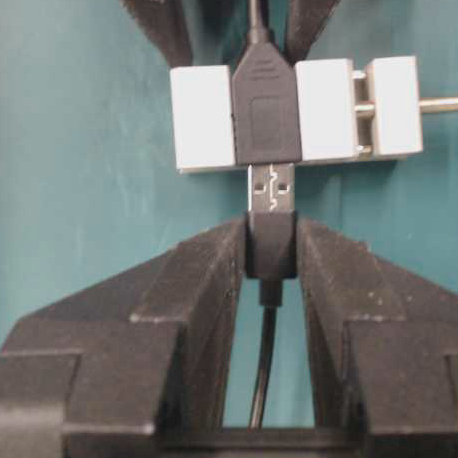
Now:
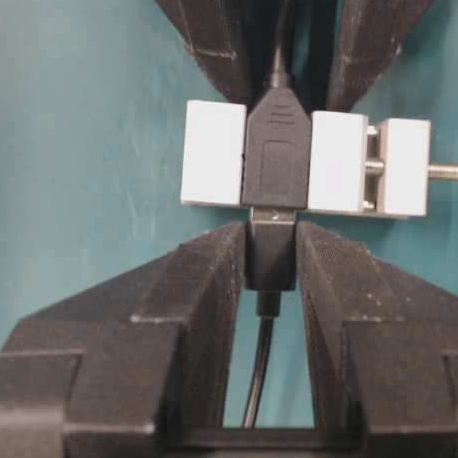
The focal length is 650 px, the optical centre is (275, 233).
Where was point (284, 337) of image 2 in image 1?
[292, 288]
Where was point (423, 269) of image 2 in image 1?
[426, 209]
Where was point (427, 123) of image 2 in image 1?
[413, 58]
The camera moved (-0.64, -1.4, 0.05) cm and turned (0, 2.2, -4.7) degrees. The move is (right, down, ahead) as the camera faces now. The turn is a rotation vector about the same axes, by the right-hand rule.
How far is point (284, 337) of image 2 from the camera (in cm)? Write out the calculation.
Same point in image 1: (292, 288)
Lens distortion: small
With the camera's turn undone = (292, 288) rotated by (0, -2.2, 4.7) degrees = (263, 288)
Shift in y = 288 - 337 = -49 px
Pixels from centre = 288 - 233 = 55 px
Depth = (focal length * move down - pixels from centre * move ahead) / shift = (650 * (-1.4) - 55 * 0.05) / (-49) = (-910 - 2.75) / (-49) = -912.75 / (-49) = 18.6 cm
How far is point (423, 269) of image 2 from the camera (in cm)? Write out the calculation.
Same point in image 1: (426, 209)
Lens distortion: small
With the camera's turn undone = (426, 209) rotated by (0, -2.2, 4.7) degrees = (401, 221)
Shift in y = 221 - 269 = -48 px
Pixels from centre = 221 - 233 = -12 px
Depth = (focal length * move down - pixels from centre * move ahead) / shift = (650 * (-1.4) - (-12) * 0.05) / (-48) = (-910 - (-0.6)) / (-48) = -909.4 / (-48) = 18.9 cm
